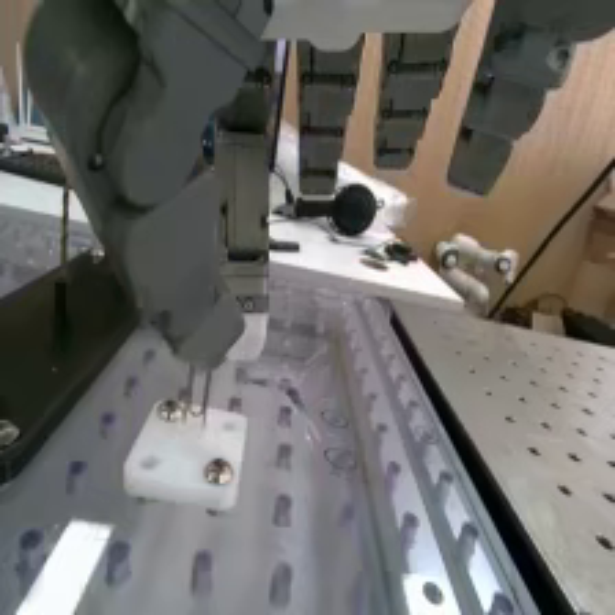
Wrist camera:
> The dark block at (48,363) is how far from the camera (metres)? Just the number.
0.162
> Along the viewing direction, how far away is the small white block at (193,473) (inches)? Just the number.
5.2
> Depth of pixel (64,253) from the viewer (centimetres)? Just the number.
19.8
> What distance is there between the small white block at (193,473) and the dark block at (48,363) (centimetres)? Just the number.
8.4
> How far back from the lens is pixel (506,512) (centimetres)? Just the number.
16.6
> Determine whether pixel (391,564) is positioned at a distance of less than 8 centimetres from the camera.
no
